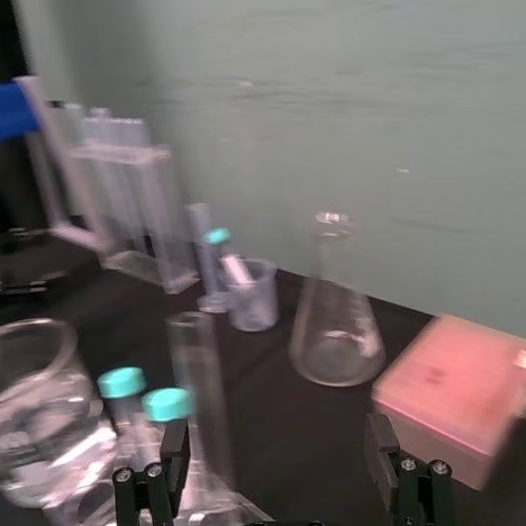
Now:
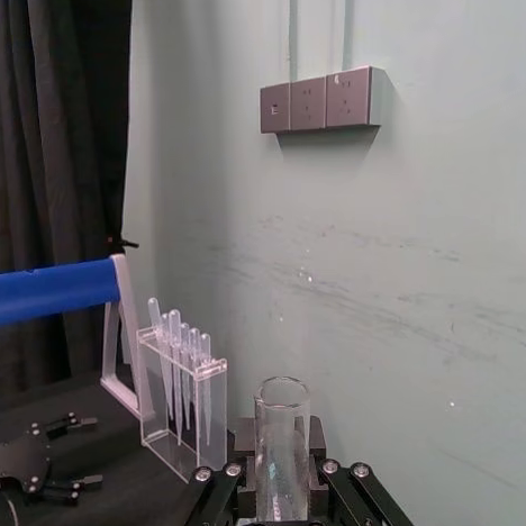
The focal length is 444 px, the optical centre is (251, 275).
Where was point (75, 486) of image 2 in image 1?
[40, 282]
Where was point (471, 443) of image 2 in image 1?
[424, 203]
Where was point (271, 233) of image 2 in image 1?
[196, 43]
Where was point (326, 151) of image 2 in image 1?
out of view
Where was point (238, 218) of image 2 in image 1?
[158, 38]
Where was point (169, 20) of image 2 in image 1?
out of view
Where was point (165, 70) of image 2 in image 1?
out of view
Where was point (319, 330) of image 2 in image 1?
[265, 138]
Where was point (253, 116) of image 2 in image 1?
out of view
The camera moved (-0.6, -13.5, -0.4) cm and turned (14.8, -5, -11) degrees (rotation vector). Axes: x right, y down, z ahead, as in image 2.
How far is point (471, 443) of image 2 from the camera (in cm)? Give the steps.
In image 1: (424, 203)
Lens distortion: small
Without the rotation = (424, 203) rotated by (-14.8, 5, 11) degrees = (470, 357)
Shift in y = 357 - 443 = -86 px
Pixels from centre = 357 - 275 = 82 px
Depth = (focal length · move down - pixels from centre · move ahead) / shift = (444 · (-13.5) - 82 · (-0.4)) / (-86) = (-5994 - (-32.8)) / (-86) = -5961.2 / (-86) = 69.3 cm
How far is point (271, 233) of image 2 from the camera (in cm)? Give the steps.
In image 1: (196, 43)
Lens distortion: small
Without the rotation = (196, 43) rotated by (-14.8, 5, 11) degrees = (269, 172)
Shift in y = 172 - 233 = -61 px
Pixels from centre = 172 - 275 = -103 px
Depth = (focal length · move down - pixels from centre · move ahead) / shift = (444 · (-13.5) - (-103) · (-0.4)) / (-61) = (-5994 - 41.2) / (-61) = -6035.2 / (-61) = 98.9 cm
